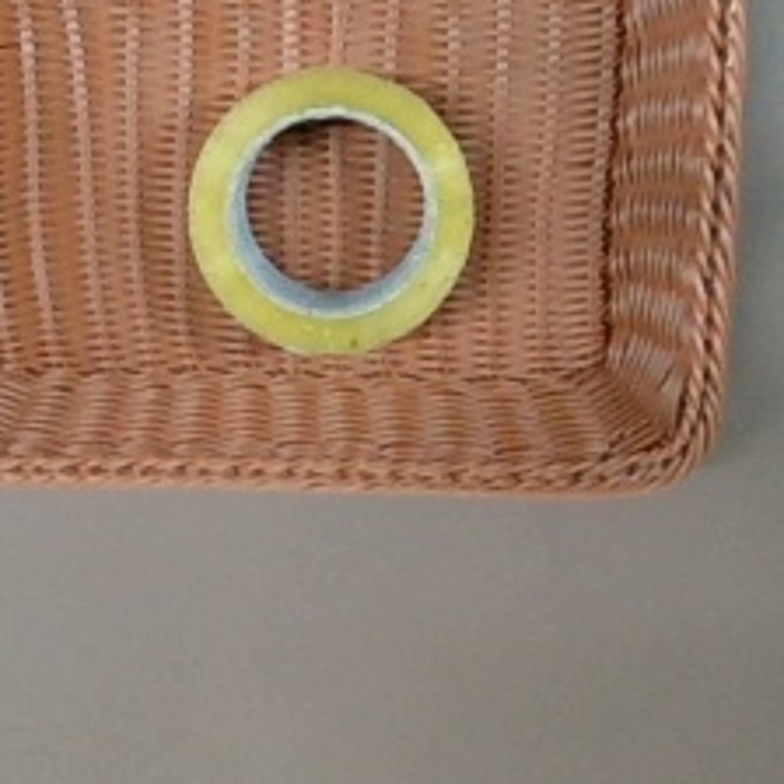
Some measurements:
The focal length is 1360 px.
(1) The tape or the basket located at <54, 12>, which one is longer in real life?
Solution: The basket.
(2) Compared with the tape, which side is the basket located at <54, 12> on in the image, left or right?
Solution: Left.
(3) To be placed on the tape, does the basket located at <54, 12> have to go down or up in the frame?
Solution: Down.
